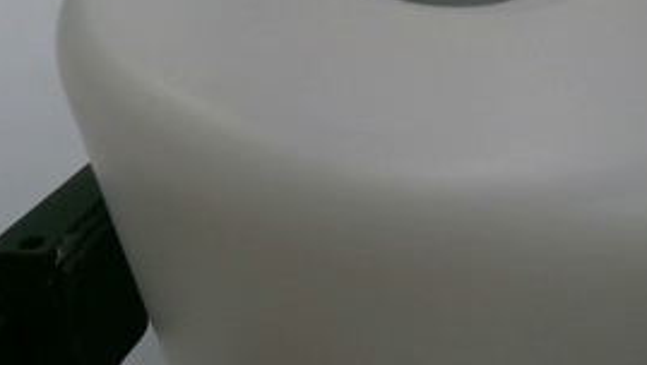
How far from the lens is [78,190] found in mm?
81

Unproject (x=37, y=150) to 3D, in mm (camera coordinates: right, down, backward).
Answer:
(-120, -14, -223)

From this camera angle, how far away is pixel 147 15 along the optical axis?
62 mm

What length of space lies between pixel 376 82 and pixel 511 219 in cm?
1.9

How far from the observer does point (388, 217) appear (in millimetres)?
46

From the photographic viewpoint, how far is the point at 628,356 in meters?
0.054

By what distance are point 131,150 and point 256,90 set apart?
0.58 inches

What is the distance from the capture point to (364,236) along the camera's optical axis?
0.153 ft

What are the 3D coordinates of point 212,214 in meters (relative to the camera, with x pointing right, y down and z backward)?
(-0.011, 0.003, -0.052)

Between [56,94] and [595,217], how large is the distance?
26.1cm

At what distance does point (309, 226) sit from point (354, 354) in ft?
0.053

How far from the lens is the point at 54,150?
226 mm

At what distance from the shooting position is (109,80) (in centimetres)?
5.6

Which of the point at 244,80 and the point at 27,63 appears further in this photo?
the point at 27,63

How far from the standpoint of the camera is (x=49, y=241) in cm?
7.1

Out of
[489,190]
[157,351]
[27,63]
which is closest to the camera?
[489,190]

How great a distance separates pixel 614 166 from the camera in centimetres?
4.6

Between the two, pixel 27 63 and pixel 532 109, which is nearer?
pixel 532 109

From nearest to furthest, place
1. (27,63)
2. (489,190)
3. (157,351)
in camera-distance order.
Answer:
1. (489,190)
2. (157,351)
3. (27,63)

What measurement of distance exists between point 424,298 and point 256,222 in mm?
17

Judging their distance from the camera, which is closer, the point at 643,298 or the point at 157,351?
the point at 643,298

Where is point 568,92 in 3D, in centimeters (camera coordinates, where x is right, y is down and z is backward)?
(2.5, -0.9, -5.2)

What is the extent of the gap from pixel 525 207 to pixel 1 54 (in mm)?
284
